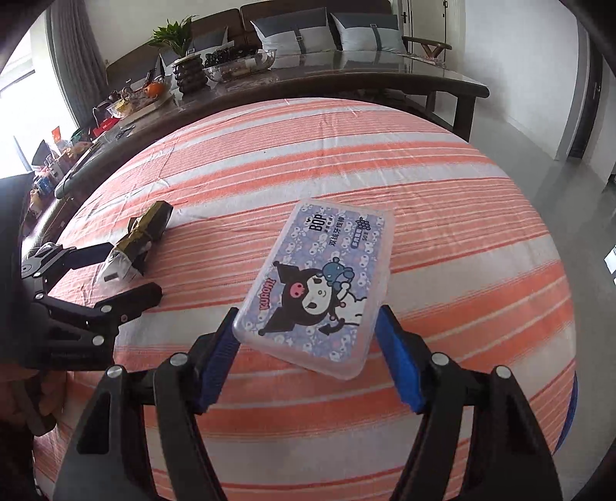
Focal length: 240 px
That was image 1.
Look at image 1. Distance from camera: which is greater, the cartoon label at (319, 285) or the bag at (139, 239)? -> bag
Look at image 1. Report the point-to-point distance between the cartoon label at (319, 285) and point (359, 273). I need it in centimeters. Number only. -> 1.9
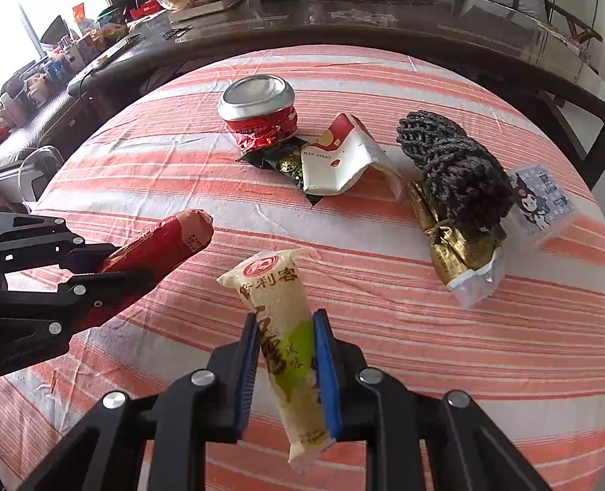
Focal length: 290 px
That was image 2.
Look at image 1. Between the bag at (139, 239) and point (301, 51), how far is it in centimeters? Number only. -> 186.6
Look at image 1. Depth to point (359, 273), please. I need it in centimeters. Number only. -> 10.4
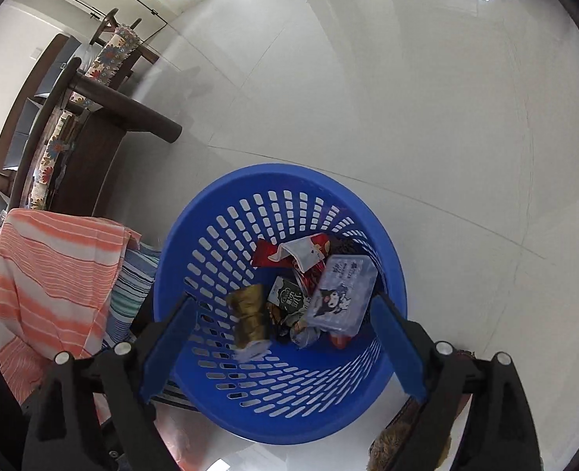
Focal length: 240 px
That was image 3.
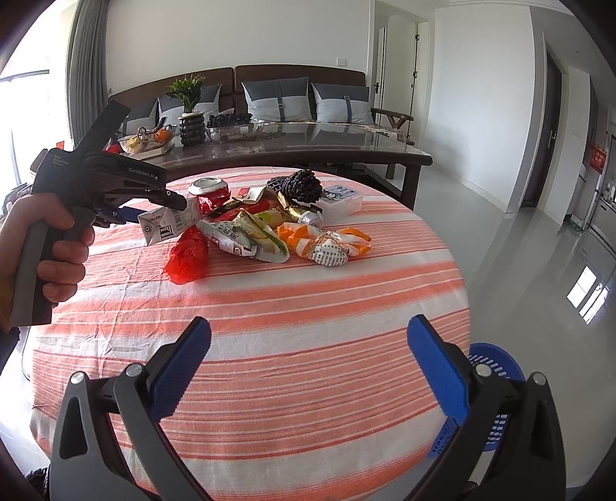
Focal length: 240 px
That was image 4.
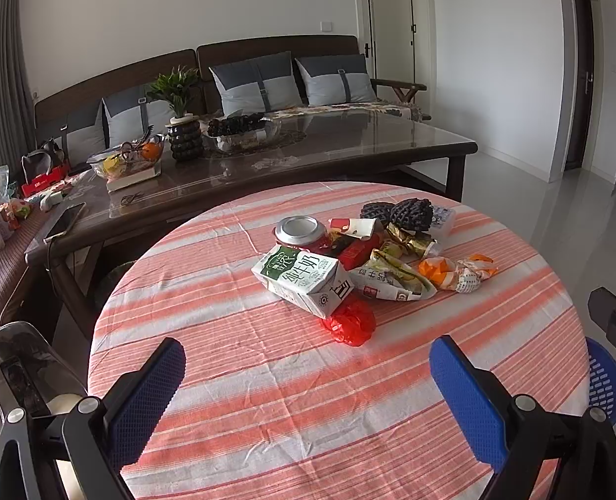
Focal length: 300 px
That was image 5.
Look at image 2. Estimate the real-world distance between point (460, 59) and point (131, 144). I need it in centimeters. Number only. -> 47.0
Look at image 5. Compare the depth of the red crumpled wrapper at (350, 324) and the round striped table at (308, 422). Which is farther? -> red crumpled wrapper
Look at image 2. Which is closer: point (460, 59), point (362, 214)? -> point (362, 214)
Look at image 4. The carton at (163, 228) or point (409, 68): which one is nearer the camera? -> carton at (163, 228)
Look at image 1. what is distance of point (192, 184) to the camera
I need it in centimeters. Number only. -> 23.2
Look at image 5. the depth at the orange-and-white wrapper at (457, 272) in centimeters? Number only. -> 33.1
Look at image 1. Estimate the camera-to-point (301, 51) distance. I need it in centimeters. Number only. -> 127.0
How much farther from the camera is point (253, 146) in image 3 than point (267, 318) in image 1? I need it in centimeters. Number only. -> 46.9
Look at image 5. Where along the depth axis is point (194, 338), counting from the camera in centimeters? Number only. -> 31.3
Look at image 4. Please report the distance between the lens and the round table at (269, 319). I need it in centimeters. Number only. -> 21.3
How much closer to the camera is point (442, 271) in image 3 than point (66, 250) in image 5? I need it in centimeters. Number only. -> 16.4
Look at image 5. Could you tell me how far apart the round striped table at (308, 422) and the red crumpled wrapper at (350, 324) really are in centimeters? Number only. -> 10.0
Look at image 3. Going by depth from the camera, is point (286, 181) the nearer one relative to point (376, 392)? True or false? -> false
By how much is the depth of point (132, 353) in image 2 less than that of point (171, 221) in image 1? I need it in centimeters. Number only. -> 4.0
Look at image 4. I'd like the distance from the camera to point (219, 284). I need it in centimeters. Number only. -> 24.7
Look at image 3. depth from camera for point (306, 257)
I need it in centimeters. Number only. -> 31.8
